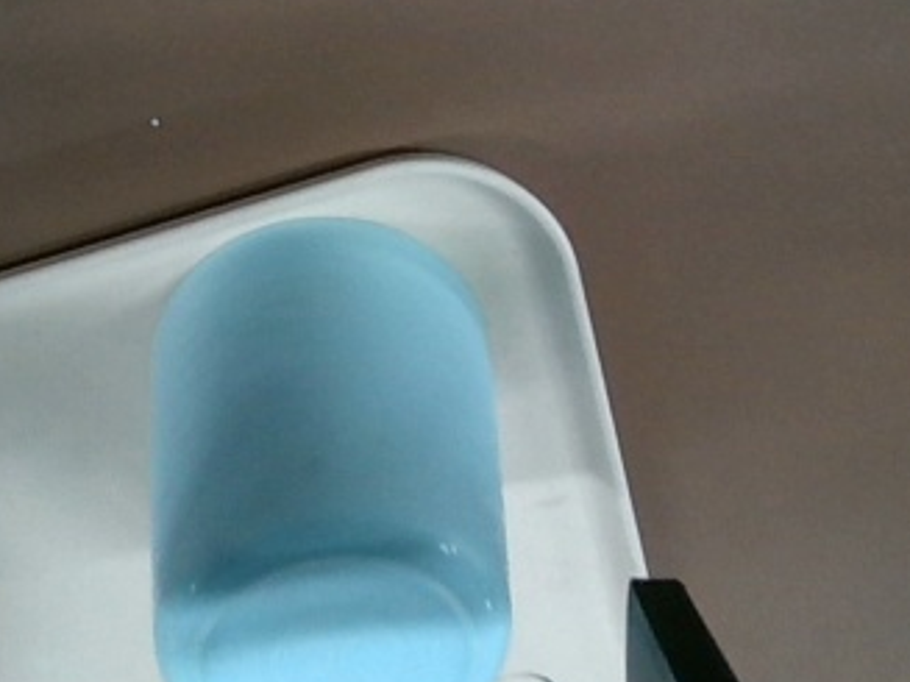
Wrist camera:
Operator: to get to the light blue cup, which way does the gripper go and how far on each axis
Answer in cm. Count right and down and forward as positive.
Robot: [0.3, -0.8, -0.4]
